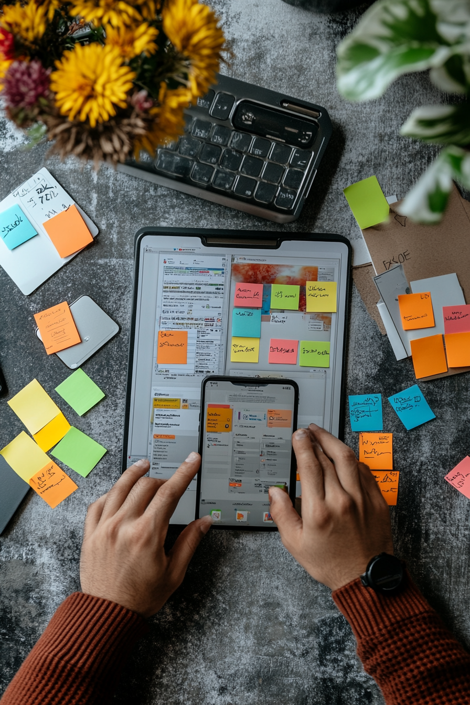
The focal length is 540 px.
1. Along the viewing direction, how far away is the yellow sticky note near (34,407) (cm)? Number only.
56.2
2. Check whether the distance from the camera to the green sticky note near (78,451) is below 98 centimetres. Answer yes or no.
Yes.
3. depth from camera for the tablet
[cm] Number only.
54.9
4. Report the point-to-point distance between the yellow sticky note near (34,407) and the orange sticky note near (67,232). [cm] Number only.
18.5
